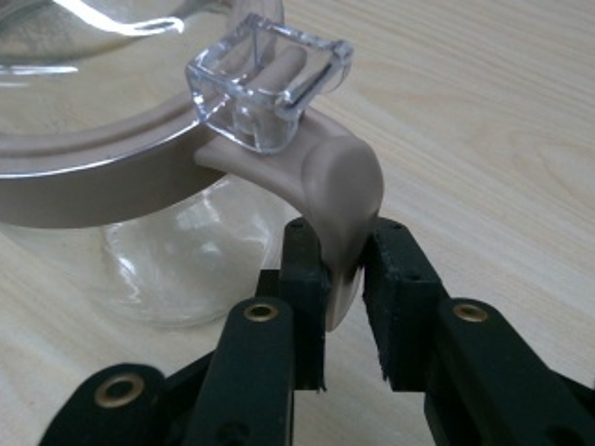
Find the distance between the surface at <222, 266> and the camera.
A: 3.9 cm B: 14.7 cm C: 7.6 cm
B
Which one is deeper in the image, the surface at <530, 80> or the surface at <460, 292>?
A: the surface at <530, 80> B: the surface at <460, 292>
A
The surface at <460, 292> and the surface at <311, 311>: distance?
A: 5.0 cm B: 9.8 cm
B
